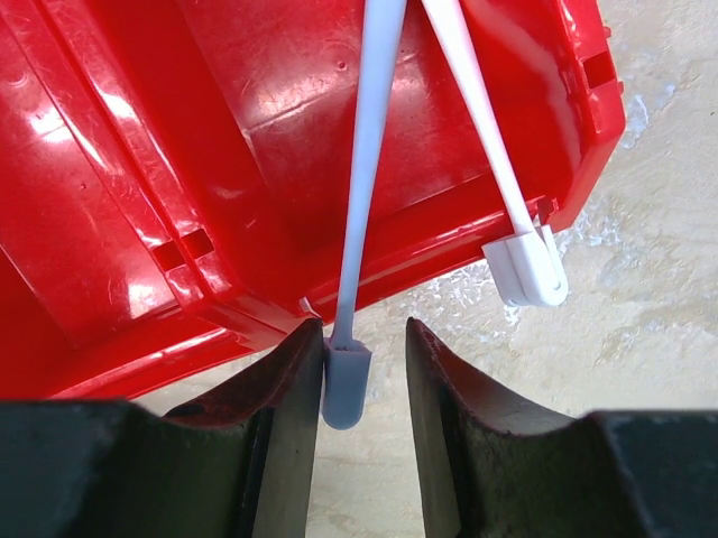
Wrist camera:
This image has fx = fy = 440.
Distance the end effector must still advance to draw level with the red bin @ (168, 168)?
About 1.1 centimeters.

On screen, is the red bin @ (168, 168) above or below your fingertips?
Above.

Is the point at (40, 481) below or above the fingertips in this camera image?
Below.

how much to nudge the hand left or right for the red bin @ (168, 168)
Left: 4.9 centimeters.

